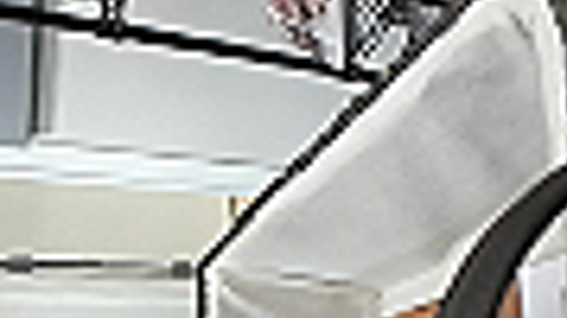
pixel (124,66) z-depth (m): 1.49
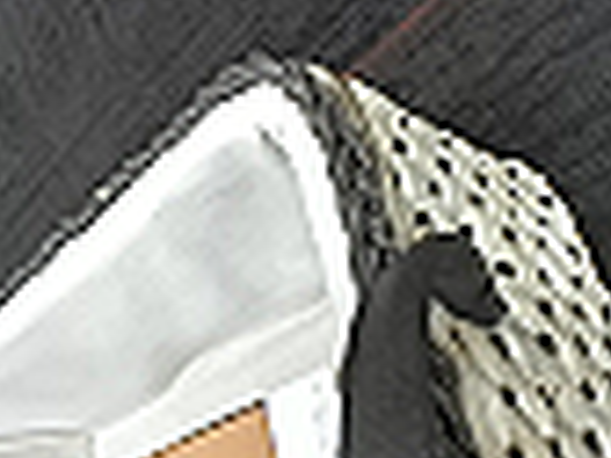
pixel (600,149) z-depth (m): 0.32
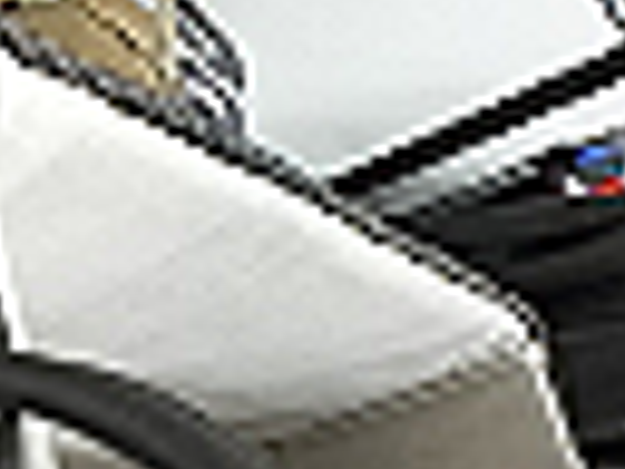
pixel (532,170) z-depth (m): 1.87
